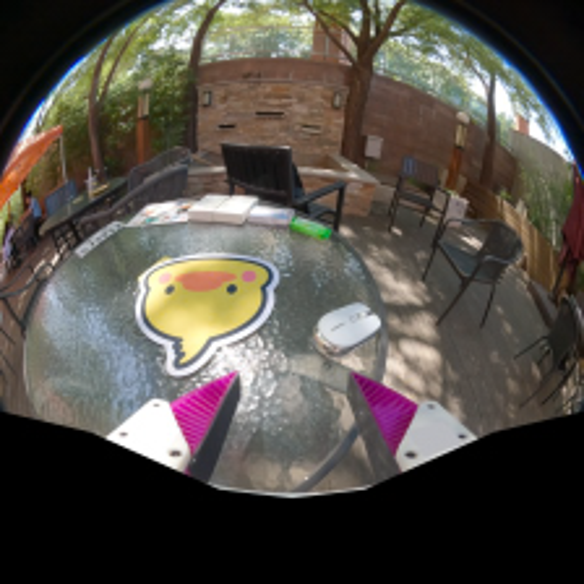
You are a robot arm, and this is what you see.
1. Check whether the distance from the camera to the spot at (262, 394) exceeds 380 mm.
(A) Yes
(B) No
(B)
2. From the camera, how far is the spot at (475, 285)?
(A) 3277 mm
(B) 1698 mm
(B)
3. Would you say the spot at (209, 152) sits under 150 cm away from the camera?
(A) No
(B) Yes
(A)
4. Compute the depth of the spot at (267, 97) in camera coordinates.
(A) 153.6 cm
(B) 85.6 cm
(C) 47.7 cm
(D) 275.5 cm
(D)
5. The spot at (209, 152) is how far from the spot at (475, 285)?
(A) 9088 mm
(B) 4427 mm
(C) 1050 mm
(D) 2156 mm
(B)
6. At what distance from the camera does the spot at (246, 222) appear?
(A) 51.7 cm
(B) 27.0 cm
(A)
